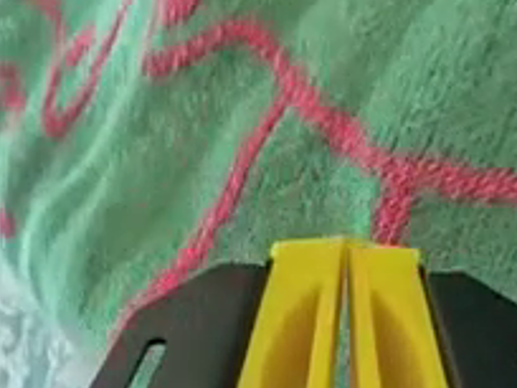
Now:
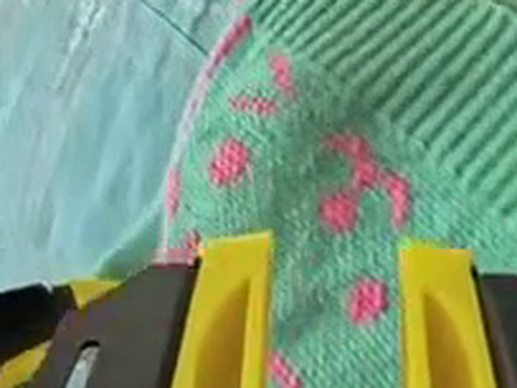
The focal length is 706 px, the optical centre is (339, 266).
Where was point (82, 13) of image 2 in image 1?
out of view
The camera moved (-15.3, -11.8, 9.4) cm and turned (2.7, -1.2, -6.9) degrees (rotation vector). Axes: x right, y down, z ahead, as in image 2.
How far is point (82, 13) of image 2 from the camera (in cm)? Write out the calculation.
Match in image 1: out of view, so can't triangulate
Estimated depth ≈ 48.6 cm
